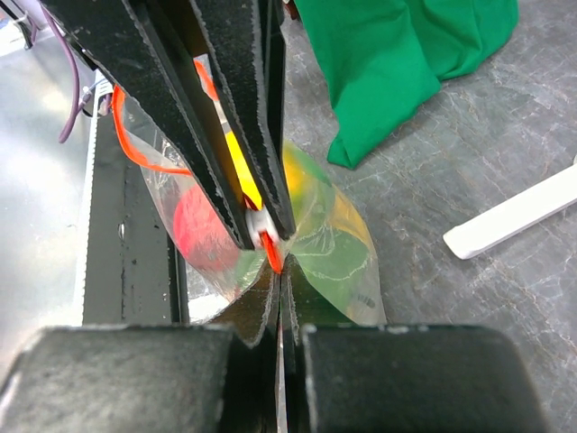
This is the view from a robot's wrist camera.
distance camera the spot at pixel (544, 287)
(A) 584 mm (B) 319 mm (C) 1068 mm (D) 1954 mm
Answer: B
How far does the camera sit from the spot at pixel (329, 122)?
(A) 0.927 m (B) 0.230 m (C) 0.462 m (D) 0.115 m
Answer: C
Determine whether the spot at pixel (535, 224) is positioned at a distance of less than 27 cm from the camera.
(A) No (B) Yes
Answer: A
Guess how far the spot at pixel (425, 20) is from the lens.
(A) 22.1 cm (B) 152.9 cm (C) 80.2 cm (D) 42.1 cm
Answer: D
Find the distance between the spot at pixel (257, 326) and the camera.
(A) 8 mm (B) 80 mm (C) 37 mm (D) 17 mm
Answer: B
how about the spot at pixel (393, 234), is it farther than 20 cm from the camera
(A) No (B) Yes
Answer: B
